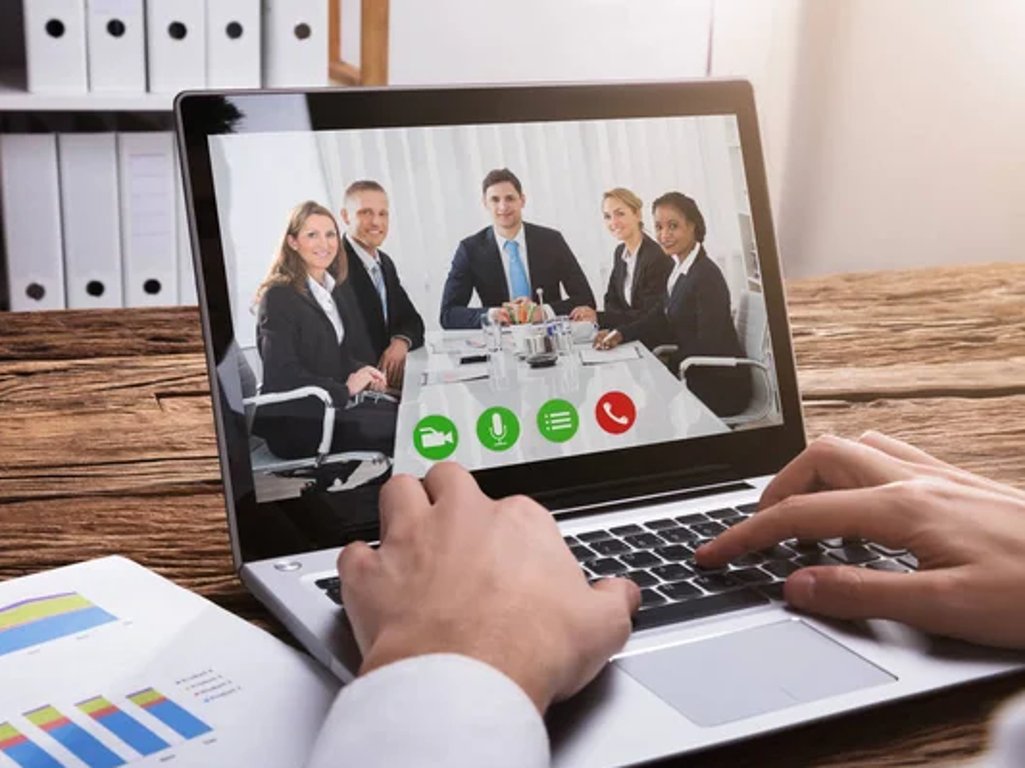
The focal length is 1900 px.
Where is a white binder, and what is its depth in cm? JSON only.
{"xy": [31, 220], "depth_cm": 338.8}
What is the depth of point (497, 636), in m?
1.289
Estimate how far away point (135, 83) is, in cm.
338.3
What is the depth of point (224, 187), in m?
1.547
